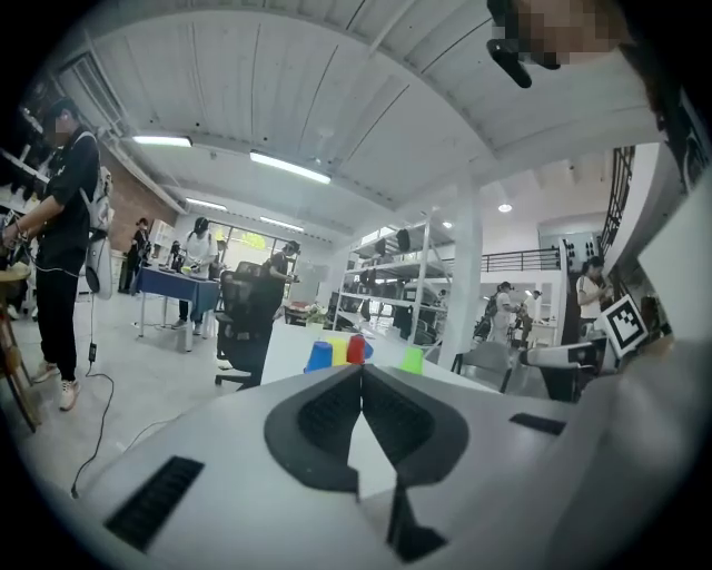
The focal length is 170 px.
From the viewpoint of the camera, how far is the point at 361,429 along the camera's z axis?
220mm

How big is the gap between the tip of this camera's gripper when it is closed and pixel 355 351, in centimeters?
42.7

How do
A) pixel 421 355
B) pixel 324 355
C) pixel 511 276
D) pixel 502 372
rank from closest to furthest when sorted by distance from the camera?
pixel 324 355 < pixel 421 355 < pixel 502 372 < pixel 511 276

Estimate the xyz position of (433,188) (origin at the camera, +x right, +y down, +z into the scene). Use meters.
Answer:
(1.140, -1.458, 2.249)

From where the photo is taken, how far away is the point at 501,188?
1.987 m

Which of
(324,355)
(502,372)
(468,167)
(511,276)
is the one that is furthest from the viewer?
(511,276)

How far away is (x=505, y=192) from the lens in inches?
78.78

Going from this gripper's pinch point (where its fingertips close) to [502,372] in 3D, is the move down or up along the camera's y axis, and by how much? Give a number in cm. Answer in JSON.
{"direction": "down", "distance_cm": 71.6}

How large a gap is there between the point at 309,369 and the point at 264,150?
310.8cm

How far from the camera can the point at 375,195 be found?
2878mm

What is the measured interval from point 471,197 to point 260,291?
8.061ft

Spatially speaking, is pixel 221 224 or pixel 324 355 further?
pixel 221 224

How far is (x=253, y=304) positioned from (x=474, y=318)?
2.181 metres

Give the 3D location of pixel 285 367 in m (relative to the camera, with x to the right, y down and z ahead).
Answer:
(-0.182, 0.209, 0.373)

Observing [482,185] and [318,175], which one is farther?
[318,175]

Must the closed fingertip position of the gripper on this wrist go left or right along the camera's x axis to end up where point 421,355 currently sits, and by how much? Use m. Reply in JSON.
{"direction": "right", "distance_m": 0.186}

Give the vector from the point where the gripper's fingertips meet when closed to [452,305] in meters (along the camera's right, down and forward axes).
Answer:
(0.986, 0.177, 1.538)

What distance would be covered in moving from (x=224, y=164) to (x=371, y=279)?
346.7cm

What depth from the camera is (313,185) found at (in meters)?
2.906

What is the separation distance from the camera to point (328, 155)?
2119 millimetres

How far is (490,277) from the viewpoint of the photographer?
5.859m

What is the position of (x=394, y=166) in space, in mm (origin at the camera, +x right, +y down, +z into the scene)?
(527, -1738, 2162)

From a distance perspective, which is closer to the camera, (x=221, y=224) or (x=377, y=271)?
(x=377, y=271)

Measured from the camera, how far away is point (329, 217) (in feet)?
13.932

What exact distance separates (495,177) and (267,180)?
3.813 m

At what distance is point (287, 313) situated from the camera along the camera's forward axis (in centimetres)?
240.3

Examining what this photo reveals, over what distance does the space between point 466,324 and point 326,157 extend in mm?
2881
